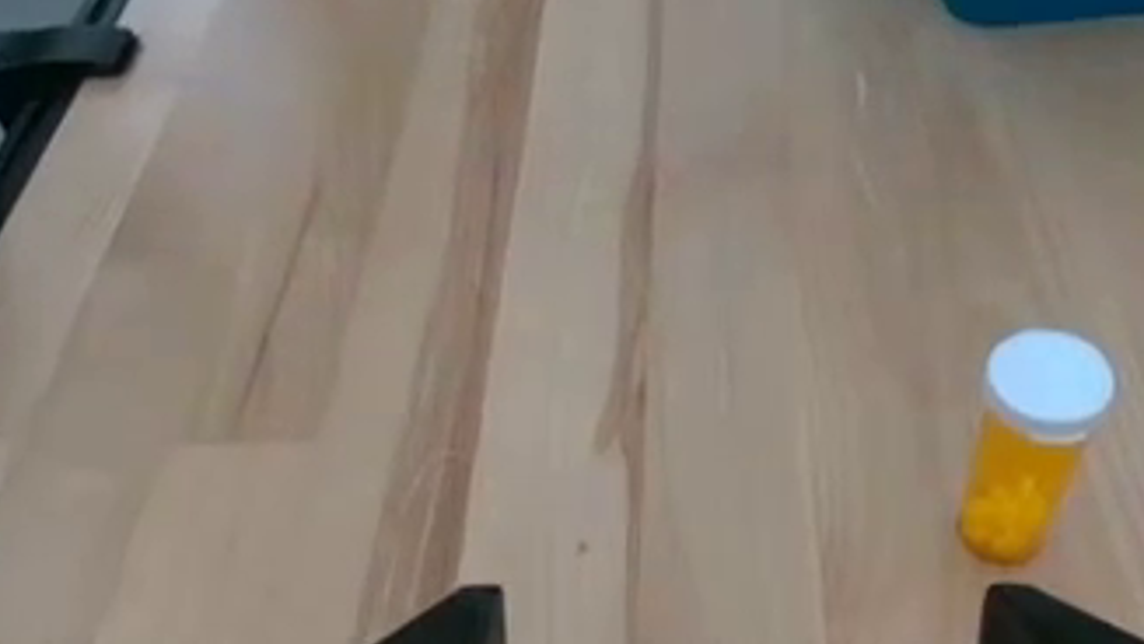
Confirm or deny: the white cap near (1051, 379) is wider than 0.4 inches.
yep
I'd like the distance from the camera to the white cap near (1051, 379). Give it in inches.
9.5
